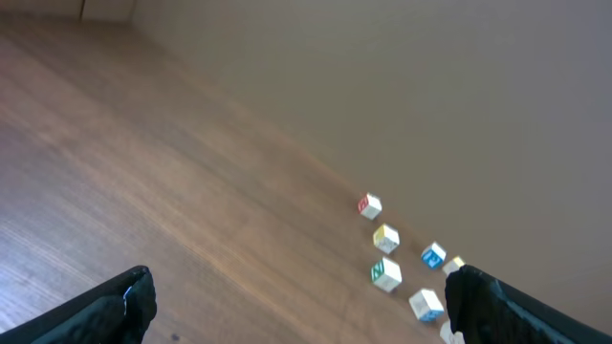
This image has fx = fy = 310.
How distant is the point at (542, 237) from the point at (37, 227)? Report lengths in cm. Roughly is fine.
77
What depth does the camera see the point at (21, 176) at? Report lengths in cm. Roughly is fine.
28
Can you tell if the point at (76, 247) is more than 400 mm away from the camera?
no
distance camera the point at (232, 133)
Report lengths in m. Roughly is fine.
0.54
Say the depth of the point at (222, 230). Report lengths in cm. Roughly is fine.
36
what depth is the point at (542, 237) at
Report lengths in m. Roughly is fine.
0.60
